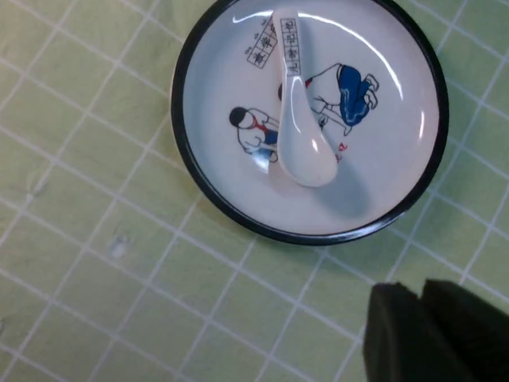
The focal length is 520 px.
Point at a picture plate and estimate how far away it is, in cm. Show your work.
Pixel: (432, 160)
Edge pixels: (169, 109), (448, 109)
Apparent size = 448 - 169 = 279 px
True size ≈ 19.1 cm
Distance = focal length × true size / apparent size = 520 × 19.1 / 279 = 35.6 cm
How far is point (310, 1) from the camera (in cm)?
36.6
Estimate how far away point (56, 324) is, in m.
0.335
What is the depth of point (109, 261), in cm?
34.3
